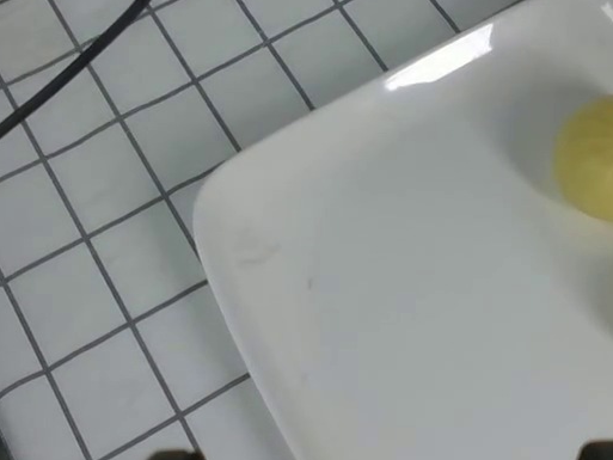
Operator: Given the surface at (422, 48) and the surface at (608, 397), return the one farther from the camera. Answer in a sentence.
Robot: Comparing how far the surface at (422, 48) and the surface at (608, 397) are from the camera, the farther is the surface at (422, 48).
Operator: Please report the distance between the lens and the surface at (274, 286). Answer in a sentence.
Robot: The surface at (274, 286) appears at a camera distance of 46.9 cm.
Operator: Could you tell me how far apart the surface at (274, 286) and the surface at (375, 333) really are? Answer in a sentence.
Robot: Going straight from the surface at (274, 286) to the surface at (375, 333) covers 4.9 cm.
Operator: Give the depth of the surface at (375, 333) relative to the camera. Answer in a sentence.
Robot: From the viewpoint of this photo, the surface at (375, 333) is 45.4 cm away.
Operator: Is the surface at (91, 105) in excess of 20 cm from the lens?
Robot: yes
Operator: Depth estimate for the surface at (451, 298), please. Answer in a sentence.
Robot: Along the camera's viewing axis, the surface at (451, 298) is 45.7 cm out.
